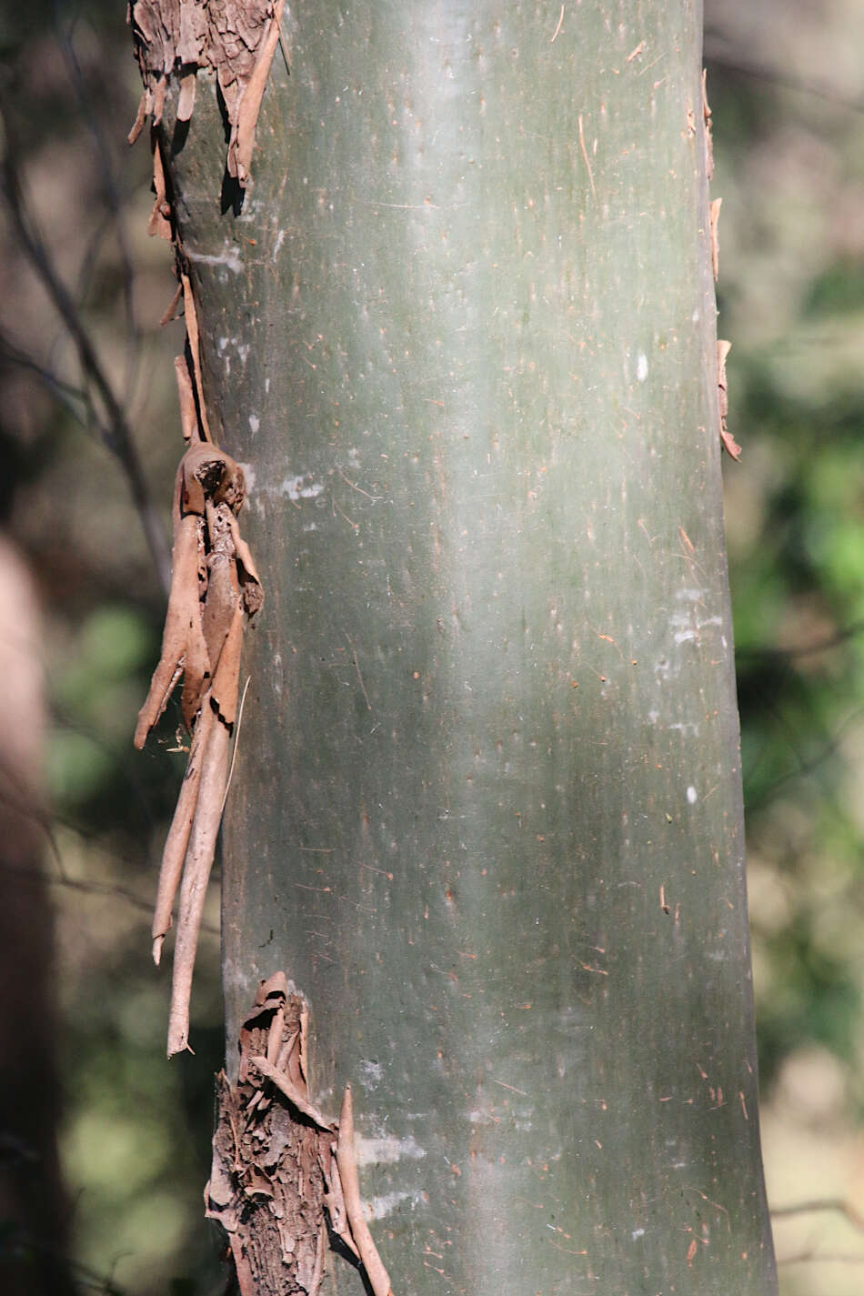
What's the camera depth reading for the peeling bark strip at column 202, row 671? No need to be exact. Roughly 992 mm
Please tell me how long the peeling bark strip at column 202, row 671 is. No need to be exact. Roughly 419 mm
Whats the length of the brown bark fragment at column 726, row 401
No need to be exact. Roughly 81 mm
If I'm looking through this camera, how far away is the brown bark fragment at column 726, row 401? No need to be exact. Roughly 1115 mm
